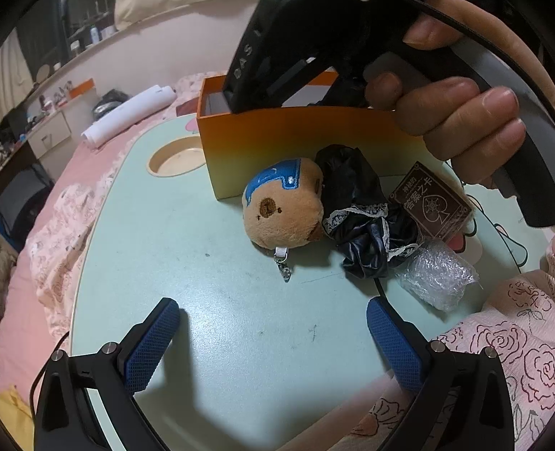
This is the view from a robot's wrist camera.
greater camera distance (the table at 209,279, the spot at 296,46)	The table at 209,279.
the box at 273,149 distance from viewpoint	14.3 cm.
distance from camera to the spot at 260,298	11.8 cm.
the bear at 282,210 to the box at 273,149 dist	5.4 cm.
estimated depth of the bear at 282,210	11.1 cm.
